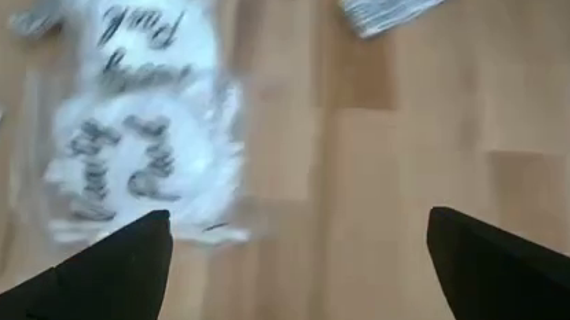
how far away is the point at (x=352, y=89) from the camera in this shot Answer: 23.2 centimeters.
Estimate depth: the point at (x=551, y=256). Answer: 8.0 centimeters.
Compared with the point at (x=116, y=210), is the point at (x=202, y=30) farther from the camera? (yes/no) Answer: Yes.
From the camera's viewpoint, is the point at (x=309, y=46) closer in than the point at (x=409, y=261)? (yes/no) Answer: No.
